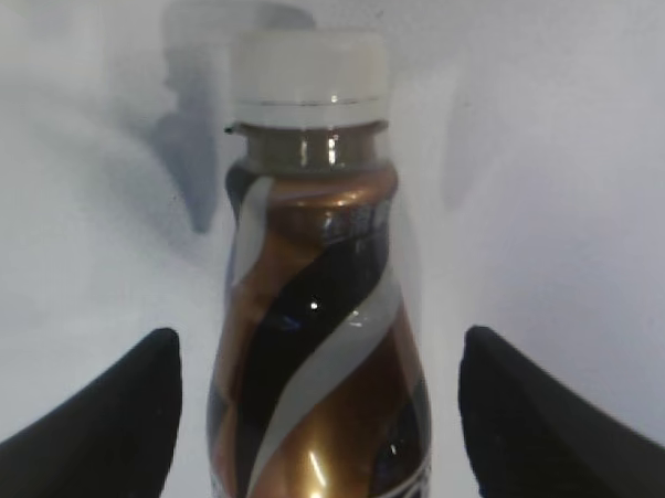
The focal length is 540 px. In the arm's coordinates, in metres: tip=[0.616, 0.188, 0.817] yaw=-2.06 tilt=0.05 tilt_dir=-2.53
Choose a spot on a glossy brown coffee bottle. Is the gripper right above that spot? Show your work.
Glossy brown coffee bottle: pixel (319, 406)
Spot straight below the gripper: (322, 367)
Gap right in the image ≈ -0.002 m
Gap up in the image ≈ -0.002 m
Image right, in the arm's axes = (cos(yaw), sin(yaw)) = (cos(-2.06), sin(-2.06)) = (-0.470, -0.883)
Image up, in the arm's axes = (-sin(yaw), cos(yaw)) = (0.883, -0.470)
Move = gap right × image right + gap up × image up = -0.002 × (-0.470, -0.883) + (-0.002) × (0.883, -0.470) = (-0.001, 0.003) m
Target = tip + move = (0.616, 0.188) + (-0.001, 0.003) = (0.615, 0.191) m
Length of the move = √((-0.001)² + 0.003²) = 0.003 m
Lined up (within 0.02 m)? 0.003 < 0.02, so yes
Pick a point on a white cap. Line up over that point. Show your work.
White cap: pixel (297, 78)
Spot straight below the gripper: (322, 367)
Gap right in the image ≈ -0.006 m
Gap up in the image ≈ 0.062 m
Image right, in the arm's axes = (cos(yaw), sin(yaw)) = (cos(-2.06), sin(-2.06)) = (-0.470, -0.883)
Image up, in the arm's axes = (-sin(yaw), cos(yaw)) = (0.883, -0.470)
Move = gap right × image right + gap up × image up = -0.006 × (-0.470, -0.883) + 0.062 × (0.883, -0.470) = (0.058, -0.024) m
Target = tip + move = (0.616, 0.188) + (0.058, -0.024) = (0.674, 0.164) m
Length of the move = √(0.058² + (-0.024)²) = 0.063 m
Already lined up (within 0.02 m)? 0.063 ≥ 0.02, so no
